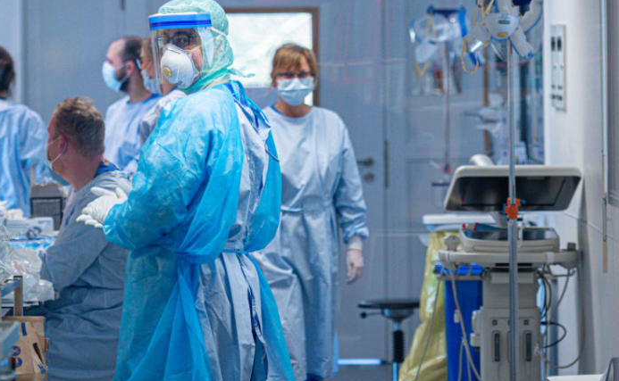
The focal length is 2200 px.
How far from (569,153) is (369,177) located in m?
3.27

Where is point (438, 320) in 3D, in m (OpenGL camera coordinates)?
(0.52, -0.53, -8.85)

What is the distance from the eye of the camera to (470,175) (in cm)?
701

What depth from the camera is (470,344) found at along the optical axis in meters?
8.17

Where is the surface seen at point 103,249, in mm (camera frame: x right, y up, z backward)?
(-624, -178, -6635)

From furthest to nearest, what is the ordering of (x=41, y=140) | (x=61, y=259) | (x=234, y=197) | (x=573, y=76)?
(x=41, y=140) > (x=573, y=76) > (x=61, y=259) > (x=234, y=197)

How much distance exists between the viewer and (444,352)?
882 centimetres

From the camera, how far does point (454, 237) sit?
749 cm

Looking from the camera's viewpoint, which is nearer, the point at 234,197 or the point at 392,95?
the point at 234,197

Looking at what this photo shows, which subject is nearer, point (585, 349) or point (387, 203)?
point (585, 349)

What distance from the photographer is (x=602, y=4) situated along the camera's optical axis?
6.76 metres

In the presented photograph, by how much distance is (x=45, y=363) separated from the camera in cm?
608

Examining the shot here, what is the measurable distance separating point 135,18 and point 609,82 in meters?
5.24

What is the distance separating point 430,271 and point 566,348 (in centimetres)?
79

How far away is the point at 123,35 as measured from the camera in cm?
1146

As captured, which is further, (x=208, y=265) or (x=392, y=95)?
(x=392, y=95)

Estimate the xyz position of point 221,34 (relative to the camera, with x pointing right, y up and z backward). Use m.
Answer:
(-0.24, 0.42, -5.86)

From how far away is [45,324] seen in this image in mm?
6792

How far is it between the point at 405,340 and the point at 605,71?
4190 mm

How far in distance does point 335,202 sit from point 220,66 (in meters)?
3.09

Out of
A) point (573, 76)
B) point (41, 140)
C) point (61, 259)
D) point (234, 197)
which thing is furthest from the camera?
point (41, 140)

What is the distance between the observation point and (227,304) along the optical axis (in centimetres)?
555

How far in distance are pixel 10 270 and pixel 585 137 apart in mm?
2227
